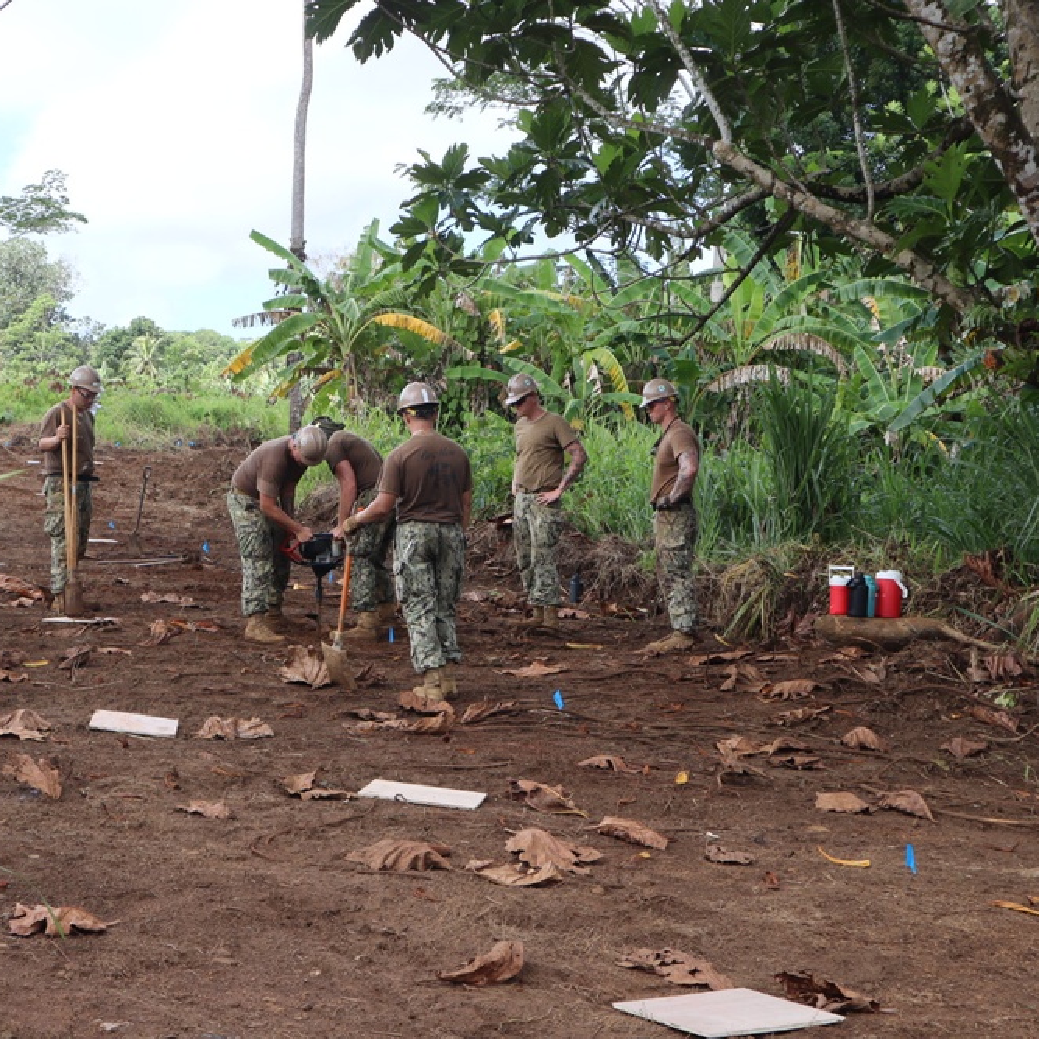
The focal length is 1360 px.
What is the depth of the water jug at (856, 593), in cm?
878.9
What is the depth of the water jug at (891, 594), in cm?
857.0
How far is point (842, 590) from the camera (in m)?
8.80
